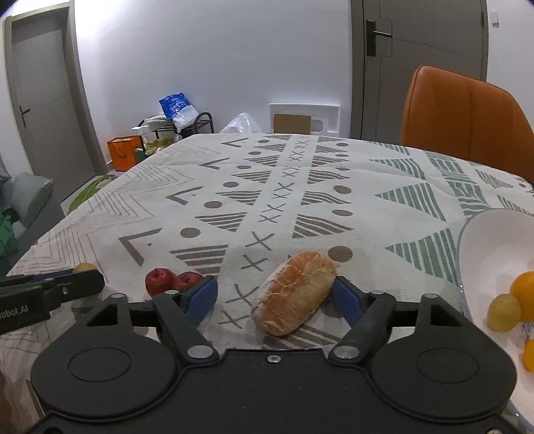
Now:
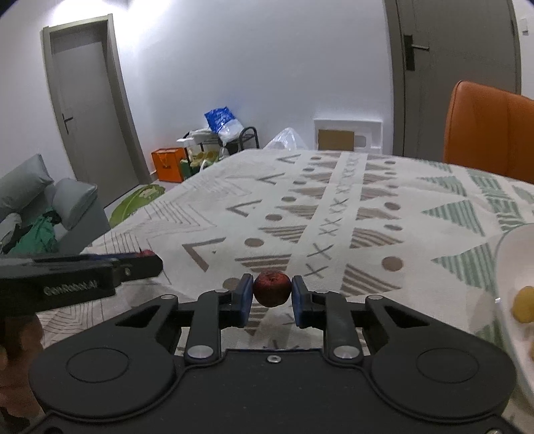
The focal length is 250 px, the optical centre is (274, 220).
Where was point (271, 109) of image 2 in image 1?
[227, 94]
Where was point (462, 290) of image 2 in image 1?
[421, 280]
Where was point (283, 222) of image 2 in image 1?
[222, 209]
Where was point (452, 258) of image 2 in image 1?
[409, 245]
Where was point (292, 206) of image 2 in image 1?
[234, 192]
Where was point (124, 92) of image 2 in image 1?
[81, 81]
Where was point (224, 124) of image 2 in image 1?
[178, 111]
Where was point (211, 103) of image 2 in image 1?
[167, 89]
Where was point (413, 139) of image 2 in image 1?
[371, 123]
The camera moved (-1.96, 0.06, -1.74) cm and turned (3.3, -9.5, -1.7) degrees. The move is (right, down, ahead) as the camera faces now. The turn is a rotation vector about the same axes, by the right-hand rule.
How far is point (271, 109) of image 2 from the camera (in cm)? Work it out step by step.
Match in image 1: (227, 94)
Lens distortion: too large to triangulate
Estimated depth ≈ 168.1 cm
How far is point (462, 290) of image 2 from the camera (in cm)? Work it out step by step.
Match in image 1: (421, 280)
Lens distortion: too large to triangulate
Estimated depth ≈ 15.0 cm
